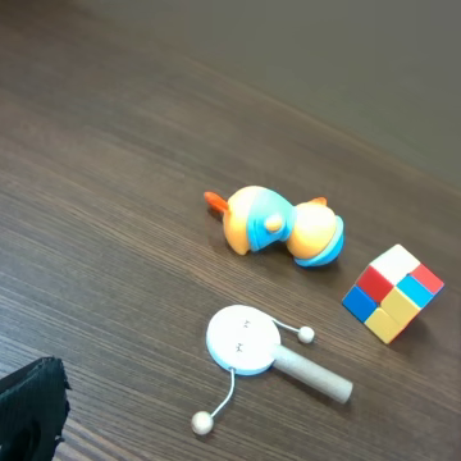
Q: Before the grasp: does the colourful puzzle cube at pixel (x=398, y=286) fit within a 100 mm grip aperture? Yes or no?
A: yes
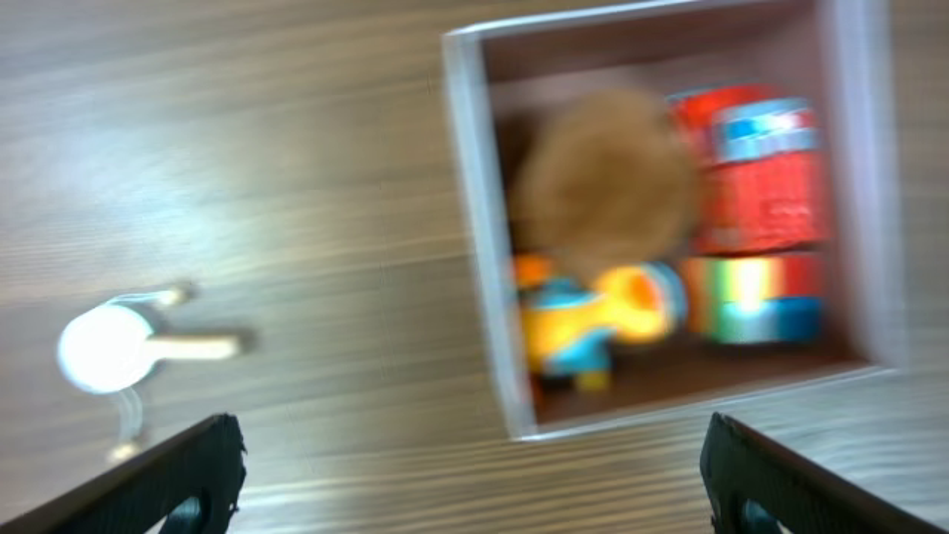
Q: Before the grasp: does the brown plush at pixel (x=604, y=192) fit within a 200 mm grip aperture? Yes or no?
A: yes
